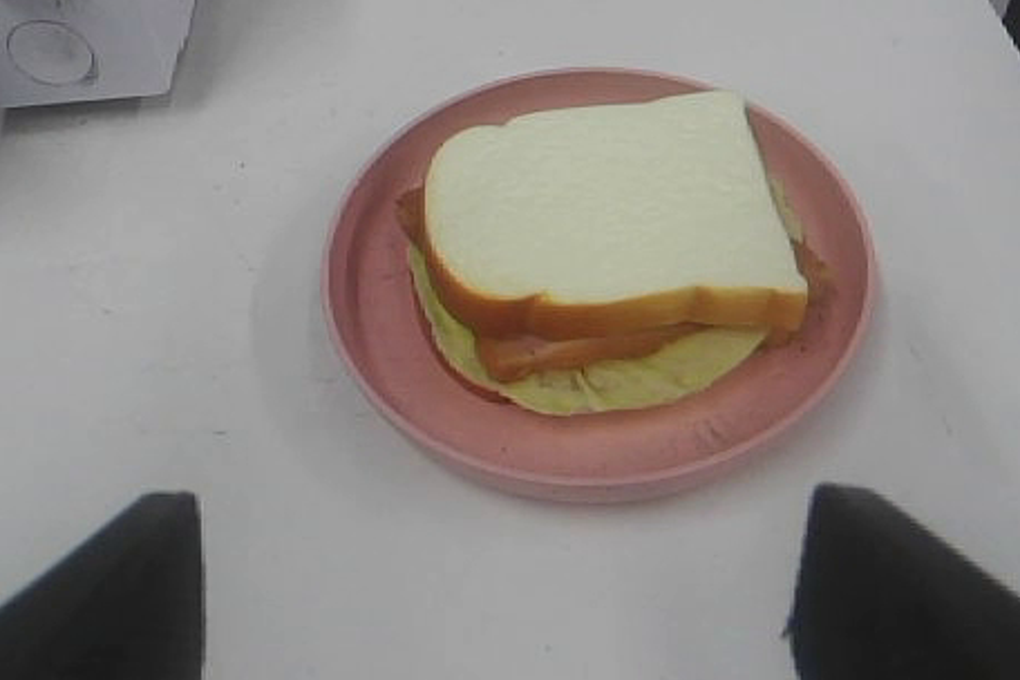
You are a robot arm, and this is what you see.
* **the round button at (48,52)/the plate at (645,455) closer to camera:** plate
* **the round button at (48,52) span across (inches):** 1.4
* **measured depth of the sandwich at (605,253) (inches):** 15.6
